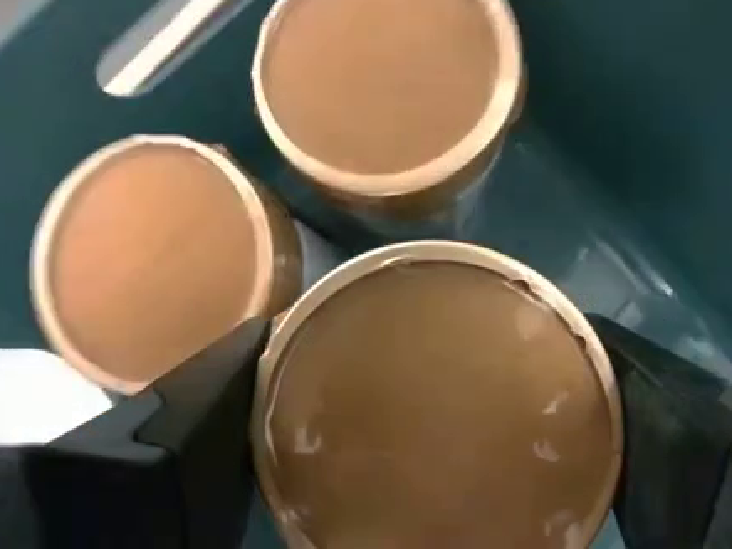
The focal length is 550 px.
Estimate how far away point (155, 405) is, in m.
0.07
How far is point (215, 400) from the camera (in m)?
0.07
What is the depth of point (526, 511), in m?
0.08
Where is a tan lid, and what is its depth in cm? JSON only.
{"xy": [437, 413], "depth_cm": 8.5}
